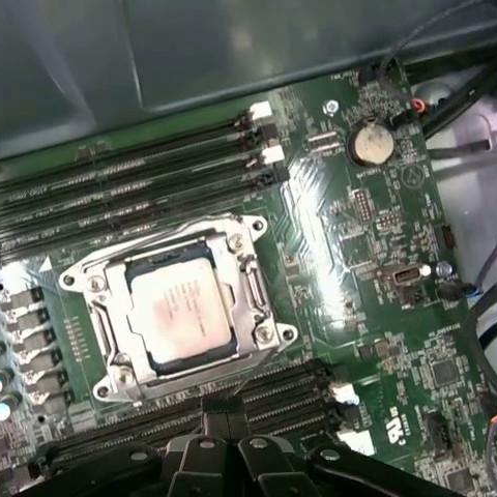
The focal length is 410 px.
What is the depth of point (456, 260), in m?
0.21
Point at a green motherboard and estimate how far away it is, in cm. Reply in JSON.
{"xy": [368, 258], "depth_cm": 20.7}
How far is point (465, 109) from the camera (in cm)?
21.7
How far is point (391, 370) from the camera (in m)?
0.21
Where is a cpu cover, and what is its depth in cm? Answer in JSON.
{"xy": [235, 271], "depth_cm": 19.5}
